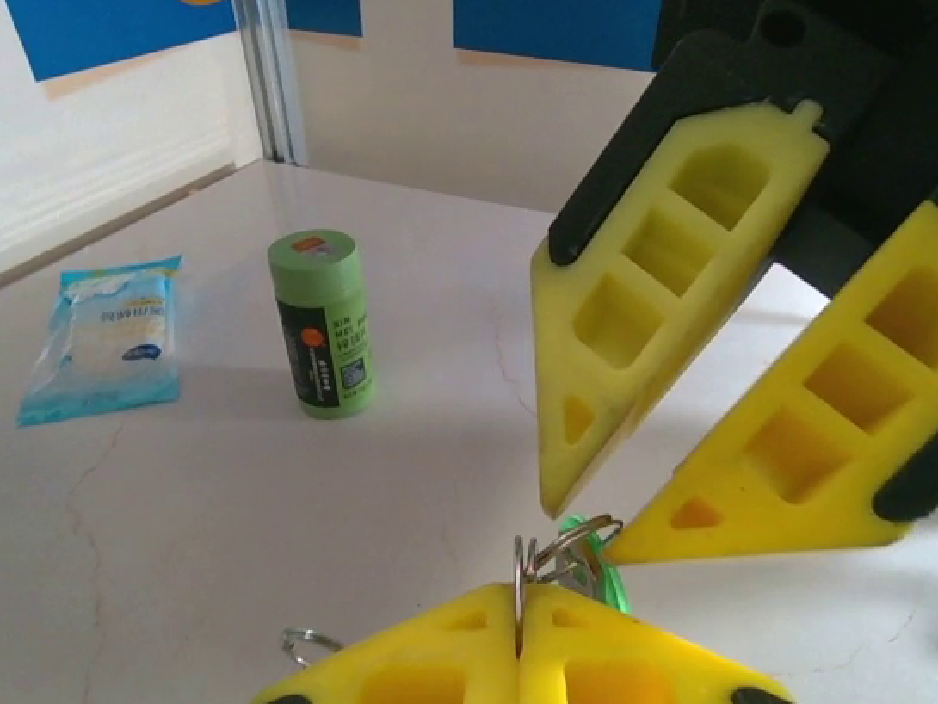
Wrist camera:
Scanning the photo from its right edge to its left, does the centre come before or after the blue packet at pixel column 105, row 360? Before.
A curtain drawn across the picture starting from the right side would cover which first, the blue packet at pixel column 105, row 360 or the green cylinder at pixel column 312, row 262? The green cylinder.
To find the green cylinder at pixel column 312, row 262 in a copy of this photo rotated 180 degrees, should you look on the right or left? Right.
